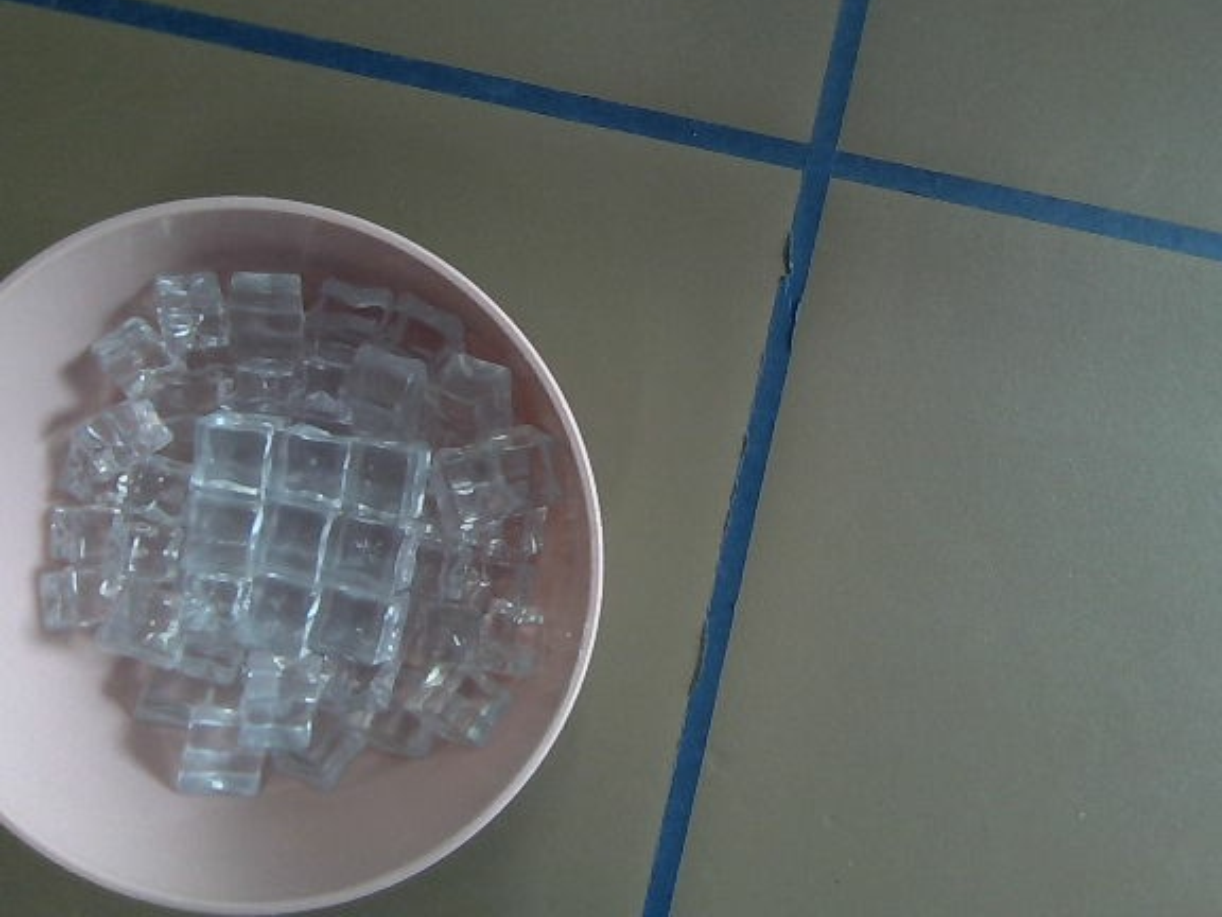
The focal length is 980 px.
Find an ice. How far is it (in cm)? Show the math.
Position in the image: (134, 355)
Endpoints: (110, 332), (155, 377)
Span in the image = √((155 − 110)² + (377 − 332)²) = 64 px
True span ≈ 2.0 cm
Depth = focal length × true span ÷ span in the image = 980 × 2.0 ÷ 64 = 30.6 cm
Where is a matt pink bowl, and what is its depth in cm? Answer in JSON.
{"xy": [88, 794], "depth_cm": 30.2}
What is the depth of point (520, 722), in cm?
31.0
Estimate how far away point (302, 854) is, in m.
0.305
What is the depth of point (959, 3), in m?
0.366
